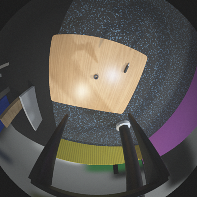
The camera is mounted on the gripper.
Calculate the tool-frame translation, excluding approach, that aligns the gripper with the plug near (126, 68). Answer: Right by 10.5 centimeters and up by 5.6 centimeters.
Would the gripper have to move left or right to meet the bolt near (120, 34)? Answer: Right.
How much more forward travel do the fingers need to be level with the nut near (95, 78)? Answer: 18.1 centimeters.
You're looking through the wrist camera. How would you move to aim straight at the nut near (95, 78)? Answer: Left by 0.9 centimeters and up by 1.4 centimeters.
